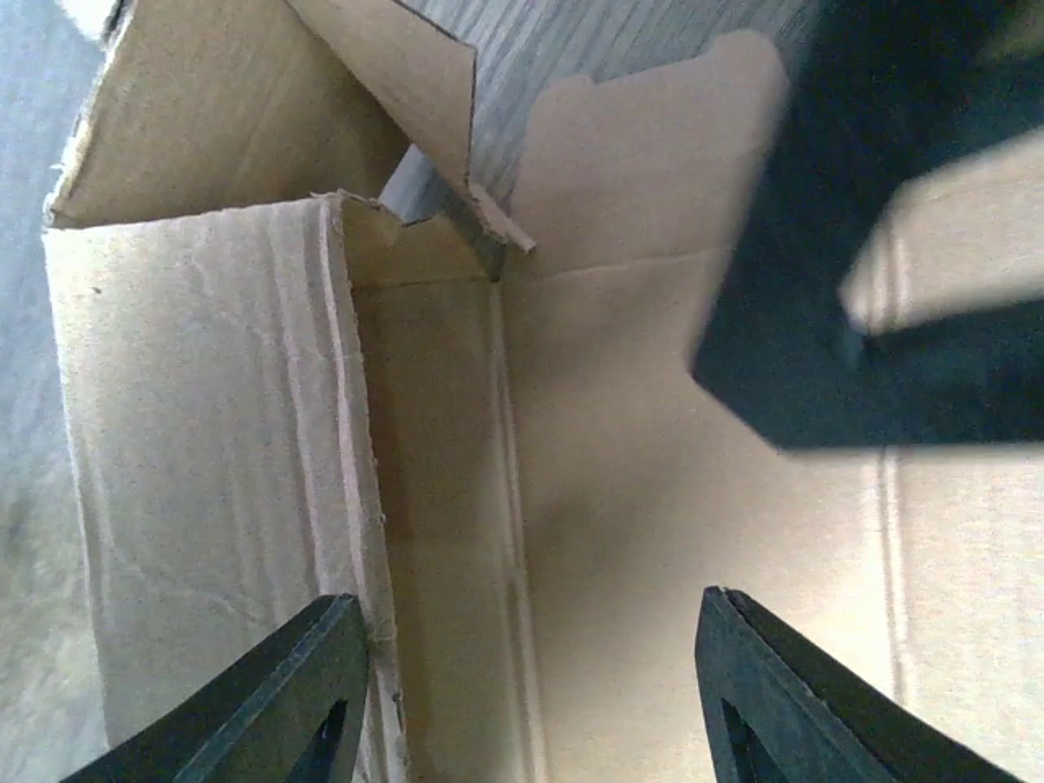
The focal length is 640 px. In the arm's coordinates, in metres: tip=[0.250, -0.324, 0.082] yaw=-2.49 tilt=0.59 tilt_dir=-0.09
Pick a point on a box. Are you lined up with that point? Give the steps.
Box: at (314, 408)
Spot straight below the gripper: (661, 521)
Gap right in the image ~ -0.027 m
Gap up in the image ~ 0.033 m
Image right, in the arm's axes = (cos(yaw), sin(yaw)) = (cos(-2.49), sin(-2.49)) = (-0.795, -0.606)
Image up, in the arm's axes = (-sin(yaw), cos(yaw)) = (0.606, -0.795)
Move = gap right * image right + gap up * image up = -0.027 * (-0.795, -0.606) + 0.033 * (0.606, -0.795) = (0.041, -0.010) m
New position = tip + move = (0.250, -0.324) + (0.041, -0.010) = (0.291, -0.334) m
Distance to move = sqrt(0.041**2 + (-0.010)**2) = 0.042 m
Lined up (within 0.02 m)? 0.042 >= 0.02, so no
